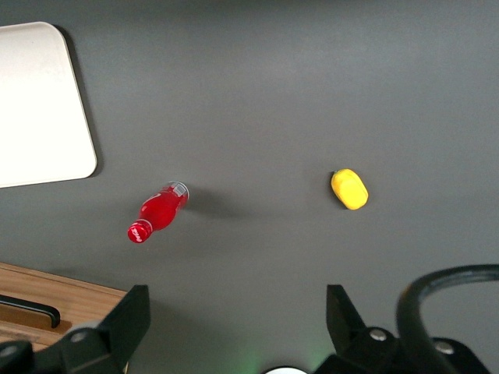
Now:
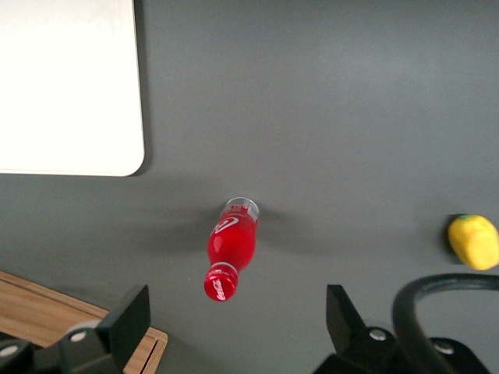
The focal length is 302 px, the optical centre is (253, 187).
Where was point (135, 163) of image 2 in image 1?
[91, 167]
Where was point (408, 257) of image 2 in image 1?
[308, 209]
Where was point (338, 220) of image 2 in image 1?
[248, 188]
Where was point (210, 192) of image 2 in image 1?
[149, 181]
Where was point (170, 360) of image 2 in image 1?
hidden
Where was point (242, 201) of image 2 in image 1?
[172, 183]
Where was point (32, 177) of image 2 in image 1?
[18, 189]
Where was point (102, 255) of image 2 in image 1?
[80, 241]
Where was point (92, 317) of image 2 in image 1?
[80, 288]
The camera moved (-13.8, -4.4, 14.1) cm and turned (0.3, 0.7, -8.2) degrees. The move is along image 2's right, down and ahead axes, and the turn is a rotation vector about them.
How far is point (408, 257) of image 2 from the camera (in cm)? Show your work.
Match in image 1: (308, 209)
Lens distortion: small
Corrected for the turn = (308, 209) rotated by (-0.3, -0.7, 8.2) degrees = (300, 218)
Parallax in x = 300 - 408 = -108 px
Pixels from centre = 300 - 253 = 47 px
Depth = (focal length · move right - pixels from centre · move ahead) / parallax = (302 · (-13.8) - 47 · 14.1) / (-108) = (-4167.6 - 662.7) / (-108) = -4830.3 / (-108) = 44.7 cm
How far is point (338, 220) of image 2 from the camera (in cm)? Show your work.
Match in image 1: (248, 188)
Lens distortion: small
Corrected for the turn = (248, 188) rotated by (-0.3, -0.7, 8.2) degrees = (244, 189)
Parallax in x = 244 - 338 = -94 px
Pixels from centre = 244 - 253 = -9 px
Depth = (focal length · move right - pixels from centre · move ahead) / parallax = (302 · (-13.8) - (-9) · 14.1) / (-94) = (-4167.6 - (-126.9)) / (-94) = -4040.7 / (-94) = 43.0 cm
